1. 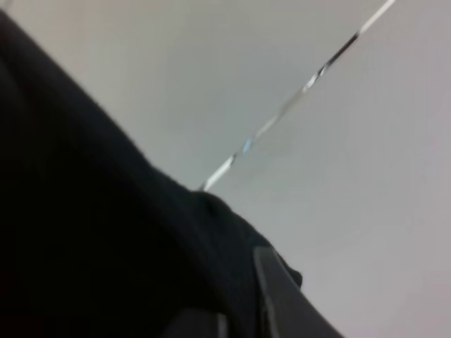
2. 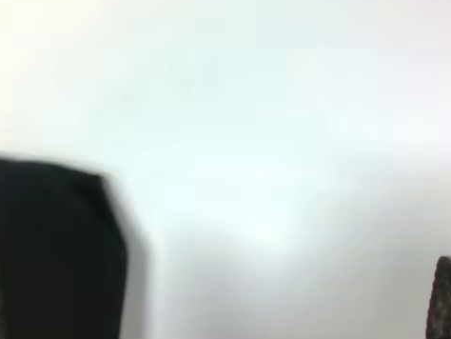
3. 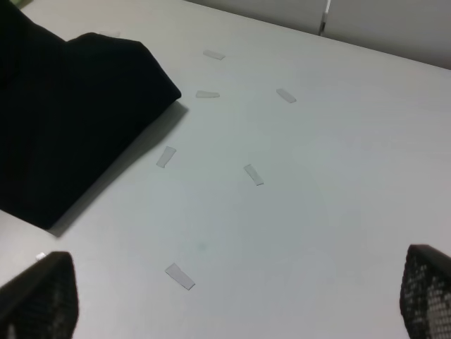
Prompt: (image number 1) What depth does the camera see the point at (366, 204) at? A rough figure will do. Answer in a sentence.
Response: Its depth is about 54 centimetres.

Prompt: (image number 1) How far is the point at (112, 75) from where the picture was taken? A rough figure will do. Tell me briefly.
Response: About 55 centimetres from the camera.

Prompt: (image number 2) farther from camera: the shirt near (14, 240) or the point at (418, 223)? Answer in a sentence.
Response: That's the point at (418, 223).

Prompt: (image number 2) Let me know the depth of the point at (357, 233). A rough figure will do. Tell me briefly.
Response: About 30 centimetres from the camera.

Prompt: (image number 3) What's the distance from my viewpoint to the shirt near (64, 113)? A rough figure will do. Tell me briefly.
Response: Close to 46 centimetres.

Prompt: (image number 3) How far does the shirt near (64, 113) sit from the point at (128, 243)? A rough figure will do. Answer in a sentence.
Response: My estimate is 16 centimetres.

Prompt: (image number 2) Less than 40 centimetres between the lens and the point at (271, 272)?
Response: yes

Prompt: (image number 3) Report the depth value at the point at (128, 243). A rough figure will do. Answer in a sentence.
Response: The camera is 41 centimetres from the point at (128, 243).

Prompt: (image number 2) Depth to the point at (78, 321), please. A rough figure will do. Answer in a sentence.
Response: The depth is 25 centimetres.

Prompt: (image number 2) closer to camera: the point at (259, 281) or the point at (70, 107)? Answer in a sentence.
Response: I'd say the point at (70, 107).

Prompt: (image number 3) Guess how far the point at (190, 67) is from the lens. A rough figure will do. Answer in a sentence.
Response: Its depth is about 60 centimetres.

